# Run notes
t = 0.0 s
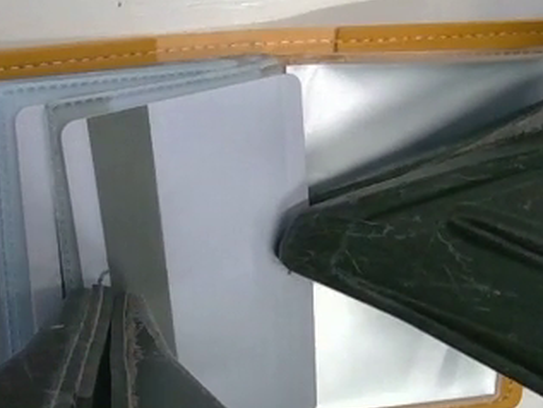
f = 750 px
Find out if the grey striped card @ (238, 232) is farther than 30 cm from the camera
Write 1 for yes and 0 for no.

0

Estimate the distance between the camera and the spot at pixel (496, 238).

15.5 cm

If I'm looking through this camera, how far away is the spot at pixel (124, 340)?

10.8 cm

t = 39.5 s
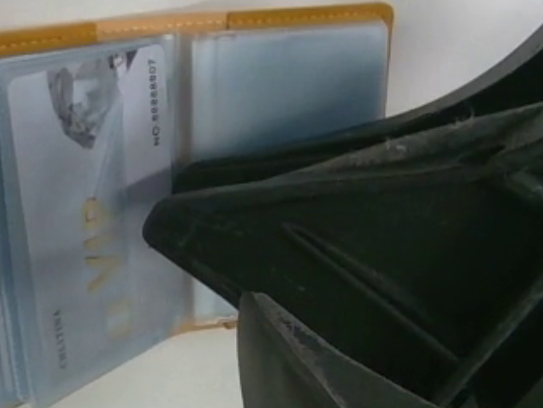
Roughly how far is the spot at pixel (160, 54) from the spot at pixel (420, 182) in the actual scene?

7.9 cm

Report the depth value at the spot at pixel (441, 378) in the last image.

18.7 cm

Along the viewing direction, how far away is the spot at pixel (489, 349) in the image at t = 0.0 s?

15.8 cm

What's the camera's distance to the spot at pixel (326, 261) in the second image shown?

18.6 cm

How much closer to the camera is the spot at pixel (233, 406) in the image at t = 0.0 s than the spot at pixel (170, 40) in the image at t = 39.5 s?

3.5 cm

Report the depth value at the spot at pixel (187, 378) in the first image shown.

9.4 cm

